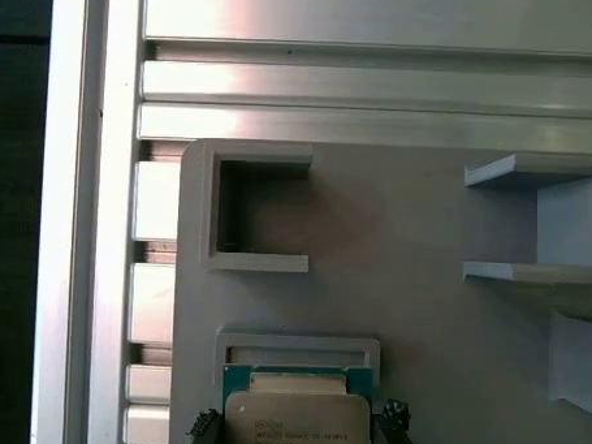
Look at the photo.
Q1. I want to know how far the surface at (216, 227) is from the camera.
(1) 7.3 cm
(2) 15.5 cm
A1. 2

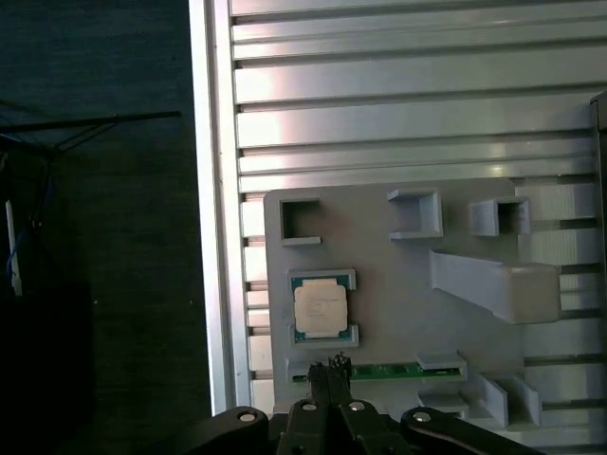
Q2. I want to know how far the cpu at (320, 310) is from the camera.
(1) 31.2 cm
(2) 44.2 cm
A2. 1

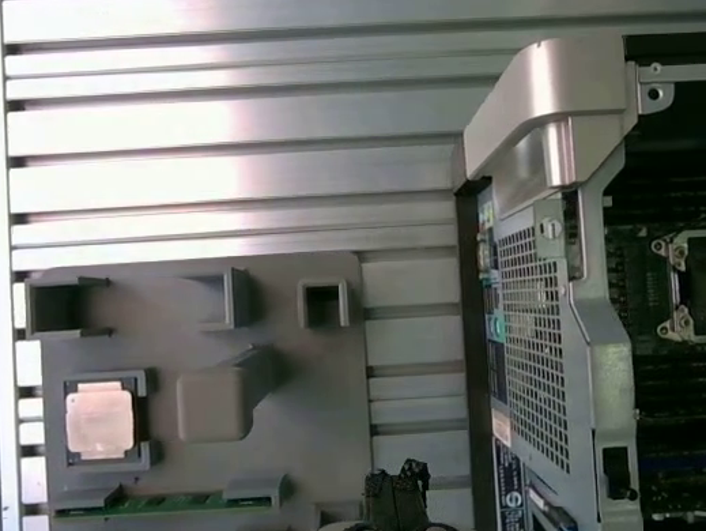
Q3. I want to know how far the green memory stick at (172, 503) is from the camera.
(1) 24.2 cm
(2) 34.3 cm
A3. 2

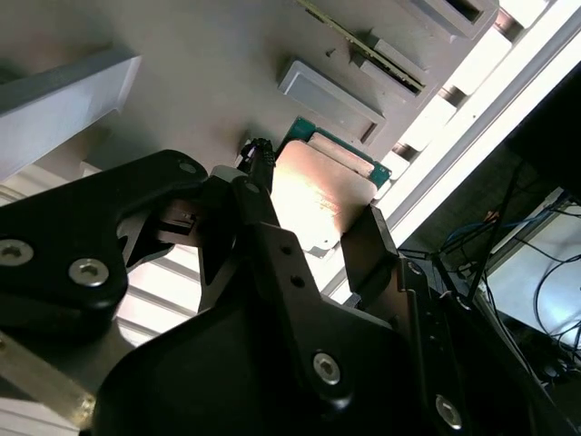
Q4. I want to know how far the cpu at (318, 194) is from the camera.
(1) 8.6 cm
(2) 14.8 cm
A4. 2

